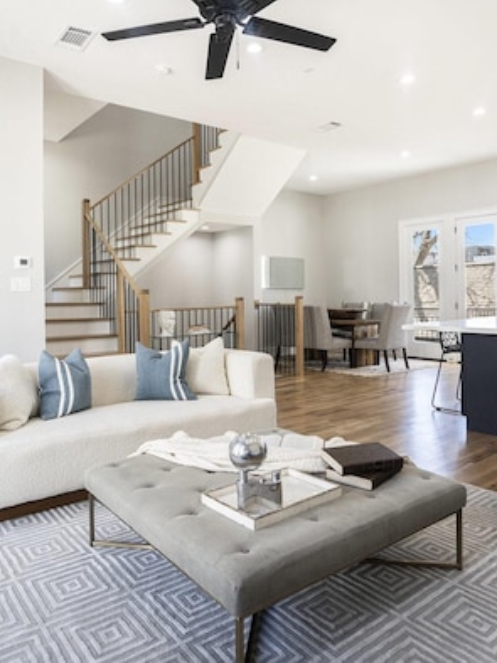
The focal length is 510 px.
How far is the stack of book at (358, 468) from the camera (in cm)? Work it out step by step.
Opposite edges: (323, 460), (405, 460)
Physical span ≈ 31.0 cm
Apparent span = 405 − 323 = 82 px
Depth = focal length × physical span ÷ apparent span = 510 × 31.0 ÷ 82 = 192.8 cm
